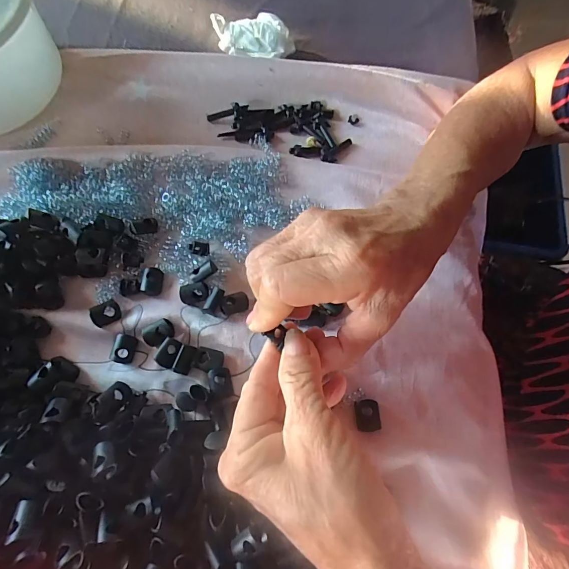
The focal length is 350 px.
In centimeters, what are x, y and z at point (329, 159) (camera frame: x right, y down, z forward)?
(3.9, -10.8, 31.2)

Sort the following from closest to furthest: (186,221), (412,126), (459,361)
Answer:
(459,361) → (186,221) → (412,126)

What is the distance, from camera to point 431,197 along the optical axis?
21.5 cm

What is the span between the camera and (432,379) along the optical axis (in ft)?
0.798

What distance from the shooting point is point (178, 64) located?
13.23 inches

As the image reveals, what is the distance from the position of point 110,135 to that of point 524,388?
1.470 ft

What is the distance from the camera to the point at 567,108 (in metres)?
0.247

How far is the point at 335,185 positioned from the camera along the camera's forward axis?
30.0cm

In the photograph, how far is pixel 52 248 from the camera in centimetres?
26.5

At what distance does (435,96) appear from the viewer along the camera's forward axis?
327 millimetres

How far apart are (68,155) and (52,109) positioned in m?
0.066

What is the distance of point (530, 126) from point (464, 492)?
254mm

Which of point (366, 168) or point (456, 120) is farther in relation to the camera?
point (366, 168)

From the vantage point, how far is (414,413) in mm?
234

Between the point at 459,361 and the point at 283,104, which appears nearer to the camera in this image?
the point at 459,361

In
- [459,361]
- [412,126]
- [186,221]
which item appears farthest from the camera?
[412,126]

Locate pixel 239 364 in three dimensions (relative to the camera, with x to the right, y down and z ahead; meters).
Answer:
(-0.032, 0.056, 0.247)

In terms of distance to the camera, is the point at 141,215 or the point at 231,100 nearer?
the point at 141,215

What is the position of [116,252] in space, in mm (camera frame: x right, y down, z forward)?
(-131, -25, 275)

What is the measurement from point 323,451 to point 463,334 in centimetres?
15.6

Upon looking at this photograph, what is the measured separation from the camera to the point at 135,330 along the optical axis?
9.94 inches

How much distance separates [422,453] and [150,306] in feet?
0.696

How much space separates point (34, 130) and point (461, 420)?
1.388ft
